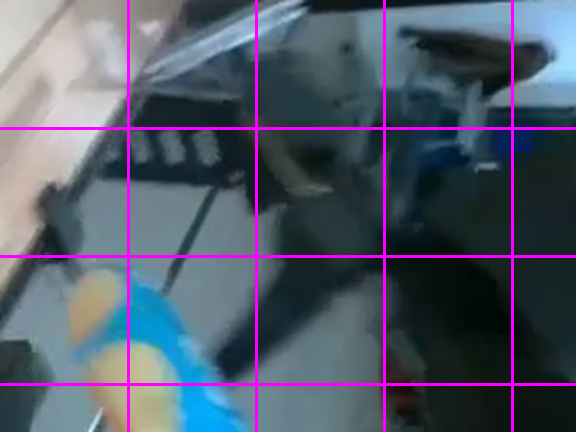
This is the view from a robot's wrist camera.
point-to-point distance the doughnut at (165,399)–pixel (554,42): 5.08 m
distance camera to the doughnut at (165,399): 0.18 m
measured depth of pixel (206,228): 2.99 m
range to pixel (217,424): 0.18 m
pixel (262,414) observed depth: 3.61 m
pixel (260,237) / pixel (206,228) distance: 0.67 m
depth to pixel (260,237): 3.63 m
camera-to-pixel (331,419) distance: 4.79 m
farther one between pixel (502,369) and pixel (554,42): pixel (554,42)
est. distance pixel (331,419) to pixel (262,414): 1.29 m
